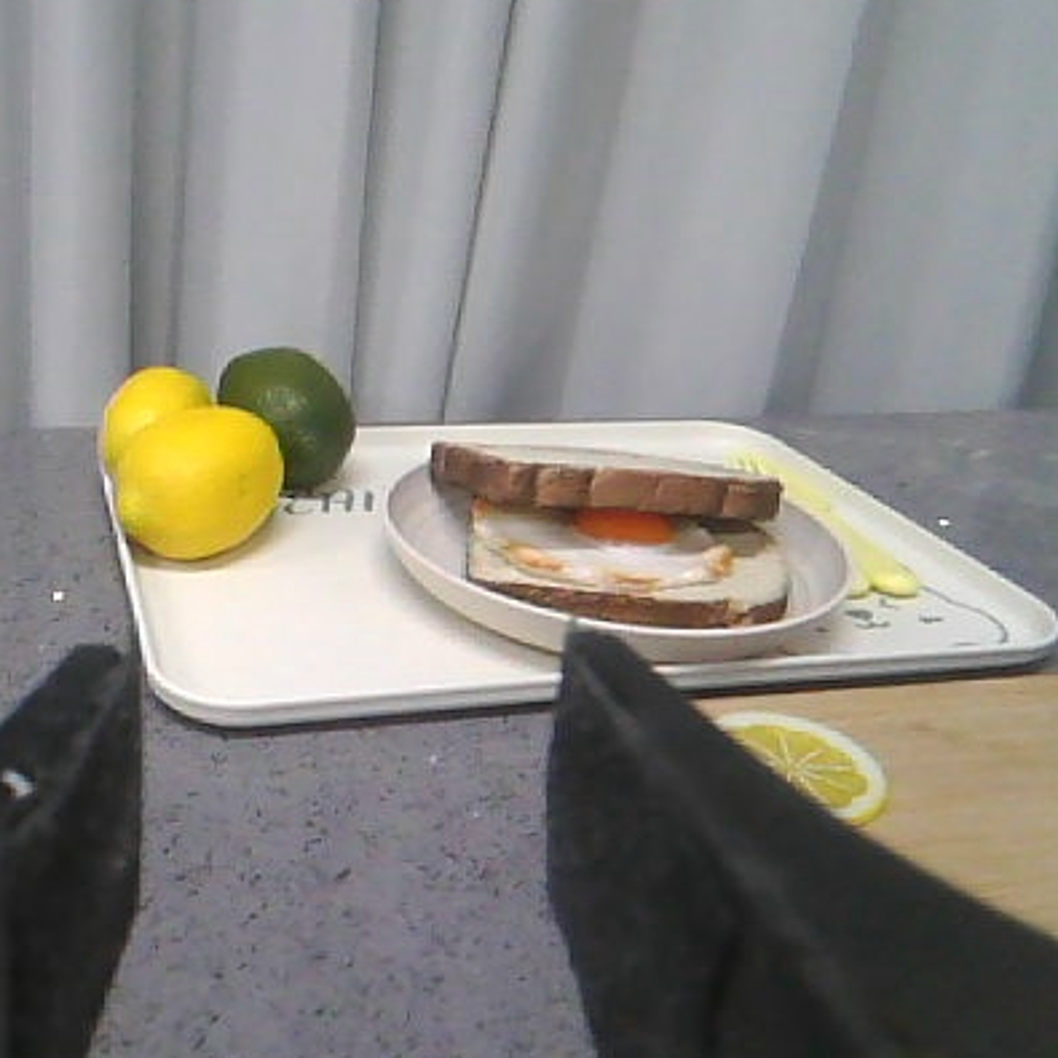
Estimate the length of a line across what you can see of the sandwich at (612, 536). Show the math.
True size ~ 13.4 cm
Edge pixels: (471, 520), (782, 556)
Size in pixels = sqrt((782 - 471)**2 + (556 - 520)**2) = 313 px
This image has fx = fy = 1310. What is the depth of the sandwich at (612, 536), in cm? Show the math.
Distance from the camera = focal length * true size / size in pixels = 1310 * 13.4 / 313 = 56.1 cm
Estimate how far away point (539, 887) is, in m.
0.38
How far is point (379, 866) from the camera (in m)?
0.39
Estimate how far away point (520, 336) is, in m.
0.81
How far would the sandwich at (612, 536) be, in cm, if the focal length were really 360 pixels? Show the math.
Distance from the camera = focal length * true size / size in pixels = 360 * 13.4 / 313 = 15.4 cm
